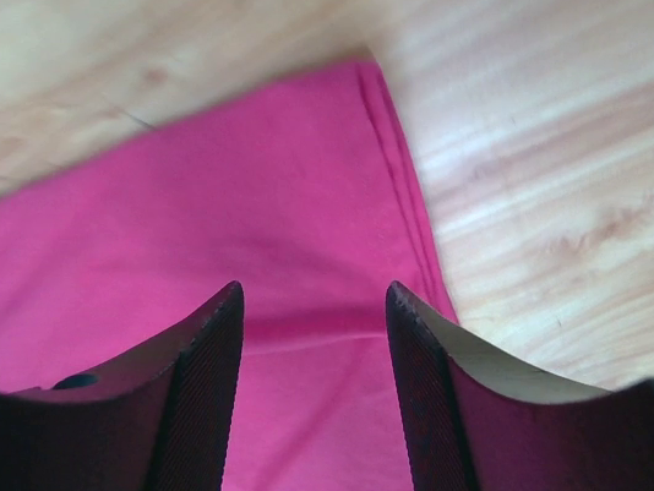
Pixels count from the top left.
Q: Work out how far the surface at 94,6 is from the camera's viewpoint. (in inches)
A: 8.0 inches
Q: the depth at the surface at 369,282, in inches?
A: 9.8 inches
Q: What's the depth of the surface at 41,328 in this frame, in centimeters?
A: 27.8 centimeters
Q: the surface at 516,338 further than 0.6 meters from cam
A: no
